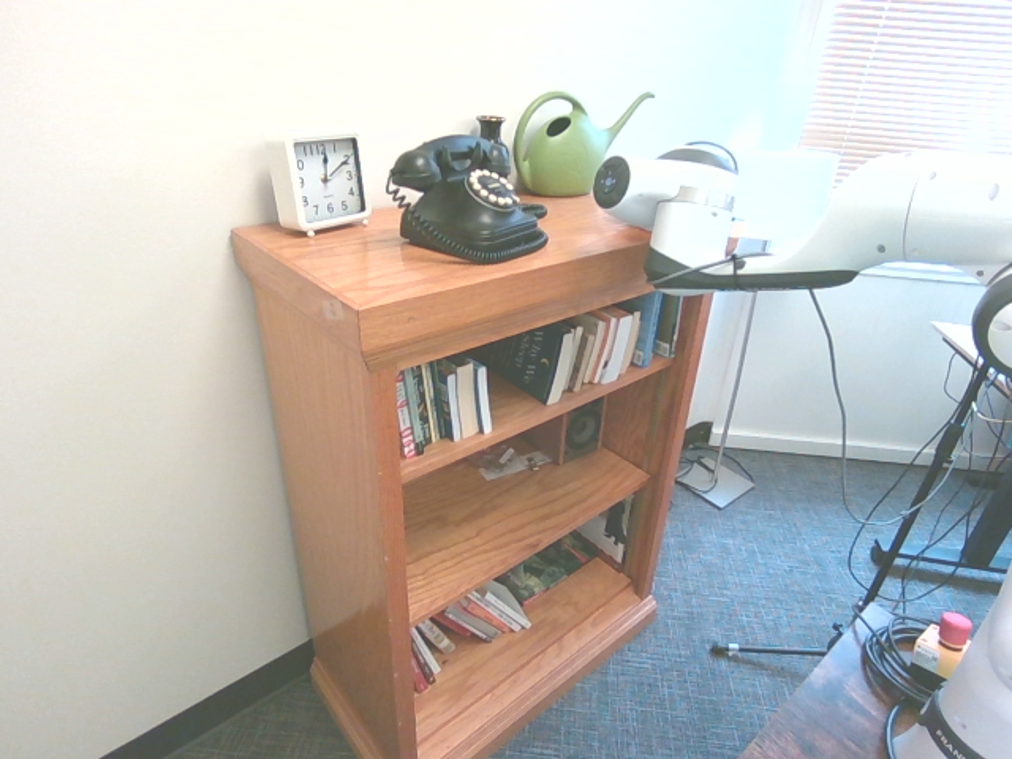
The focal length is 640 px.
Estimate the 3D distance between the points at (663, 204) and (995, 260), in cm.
35.7
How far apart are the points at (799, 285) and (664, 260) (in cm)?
16.4
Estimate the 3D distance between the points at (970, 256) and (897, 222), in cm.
7.1
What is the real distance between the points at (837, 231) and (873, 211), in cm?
4.0
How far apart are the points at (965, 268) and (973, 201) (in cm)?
7.4
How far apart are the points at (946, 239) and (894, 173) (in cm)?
8.3
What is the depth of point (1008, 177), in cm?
56.7
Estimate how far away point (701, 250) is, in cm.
79.5
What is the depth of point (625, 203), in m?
0.820
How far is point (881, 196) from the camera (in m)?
0.631
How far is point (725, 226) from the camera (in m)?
0.801
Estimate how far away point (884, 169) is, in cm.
63.5
